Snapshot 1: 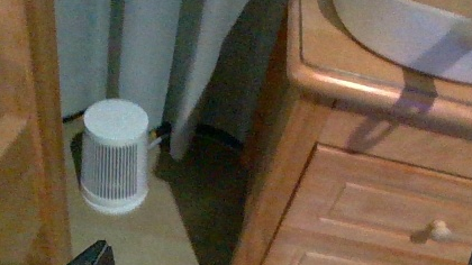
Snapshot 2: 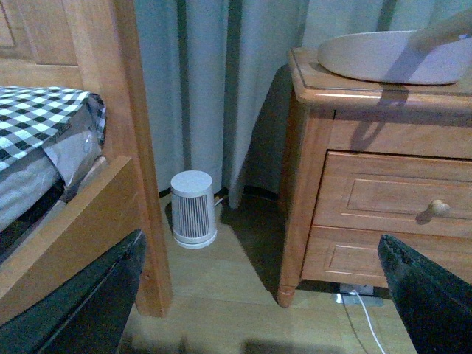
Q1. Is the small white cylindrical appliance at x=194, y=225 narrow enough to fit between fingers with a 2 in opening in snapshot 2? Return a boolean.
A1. False

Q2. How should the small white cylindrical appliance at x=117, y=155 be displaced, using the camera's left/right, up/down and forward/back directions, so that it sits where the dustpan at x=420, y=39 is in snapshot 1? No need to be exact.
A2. Right by 15 in, up by 4 in, back by 14 in.

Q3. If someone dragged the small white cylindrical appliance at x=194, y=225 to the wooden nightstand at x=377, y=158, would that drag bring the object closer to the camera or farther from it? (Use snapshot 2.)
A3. Closer.

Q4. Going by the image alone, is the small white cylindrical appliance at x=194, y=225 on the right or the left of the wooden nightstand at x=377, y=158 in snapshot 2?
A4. Left.

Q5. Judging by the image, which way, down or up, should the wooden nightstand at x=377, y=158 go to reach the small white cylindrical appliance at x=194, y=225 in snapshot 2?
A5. Down.

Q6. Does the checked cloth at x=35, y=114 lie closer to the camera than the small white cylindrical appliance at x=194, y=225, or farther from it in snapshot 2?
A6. Closer.

